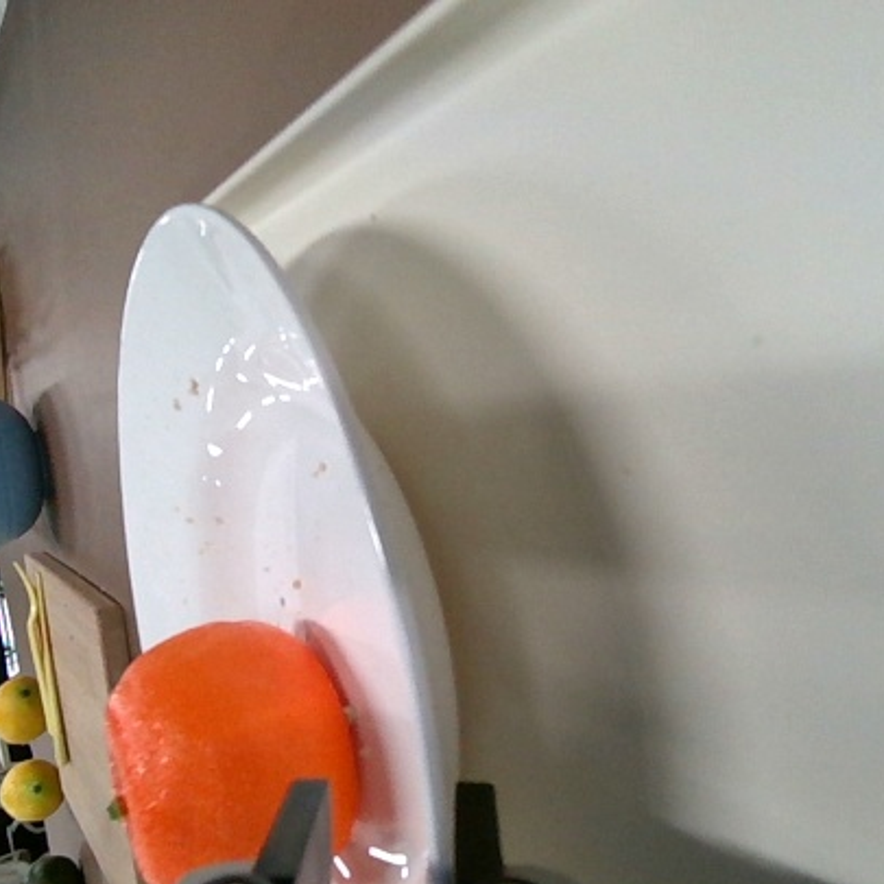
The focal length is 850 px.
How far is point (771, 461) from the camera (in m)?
0.120
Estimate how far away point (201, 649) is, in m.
0.216
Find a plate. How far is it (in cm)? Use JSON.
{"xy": [249, 481], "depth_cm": 26.3}
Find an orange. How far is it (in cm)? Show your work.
Location: (225, 745)
Opposite edges: (113, 780), (347, 717)
Size in the image = √((347 − 113)² + (780 − 717)²) = 242 px
True size ≈ 6.0 cm
Distance = focal length × true size / size in the image = 850 × 6.0 / 242 = 21.1 cm
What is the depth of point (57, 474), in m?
0.640
